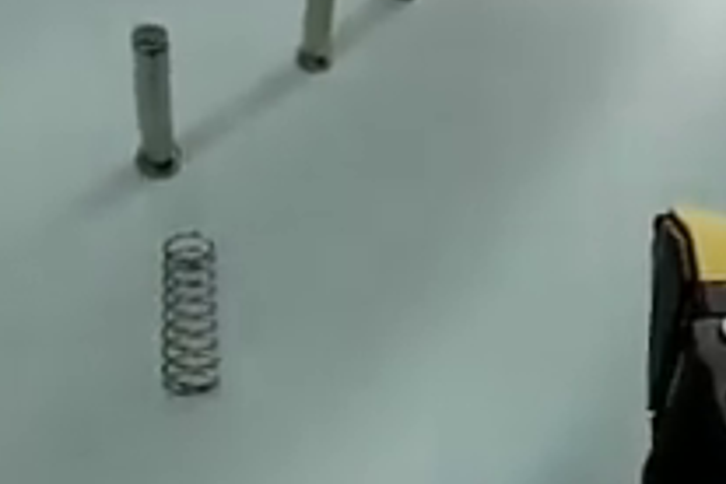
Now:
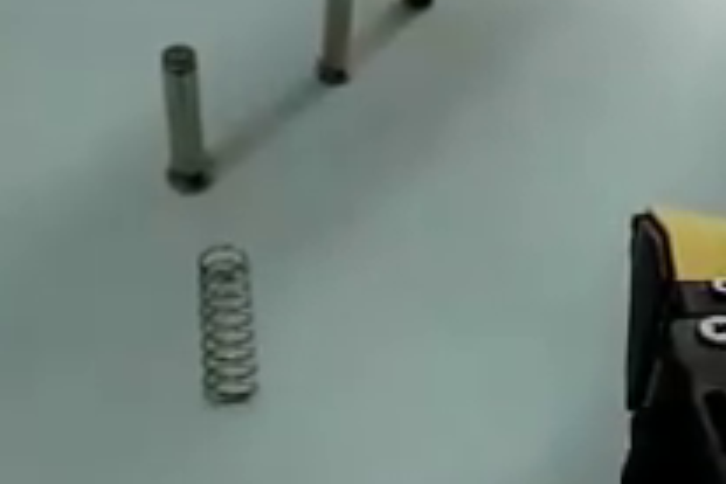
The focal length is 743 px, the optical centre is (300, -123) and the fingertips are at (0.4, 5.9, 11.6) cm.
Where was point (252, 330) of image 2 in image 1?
[216, 320]
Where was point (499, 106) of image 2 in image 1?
[487, 99]
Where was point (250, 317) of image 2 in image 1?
[214, 307]
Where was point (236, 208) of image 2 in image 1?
[205, 195]
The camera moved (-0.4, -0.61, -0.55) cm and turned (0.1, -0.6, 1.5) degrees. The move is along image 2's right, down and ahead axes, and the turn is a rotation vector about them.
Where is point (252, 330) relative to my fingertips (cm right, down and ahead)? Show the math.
Match in image 1: (216, 320)
Lens distortion: too large to triangulate
Depth by eye ≈ 19.8 cm
Right of the camera ≈ -1.5 cm
Down from the camera ≈ 14.0 cm
Offset = (right, down, depth) − fingertips = (-1.5, 14.0, 19.8) − (0.4, 5.9, 11.6) = (-1.9, 8.1, 8.2) cm
If I closed now, would that point be between the fingertips? no
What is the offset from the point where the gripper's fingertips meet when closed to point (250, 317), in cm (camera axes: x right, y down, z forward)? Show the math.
Match in image 1: (214, 307)
Lens distortion: too large to triangulate
Depth by eye ≈ 20.2 cm
Right of the camera ≈ -1.5 cm
Down from the camera ≈ 13.7 cm
Offset = (right, down, depth) − fingertips = (-1.5, 13.7, 20.2) − (0.4, 5.9, 11.6) = (-1.9, 7.8, 8.6) cm
If I closed now, would that point be between the fingertips? no
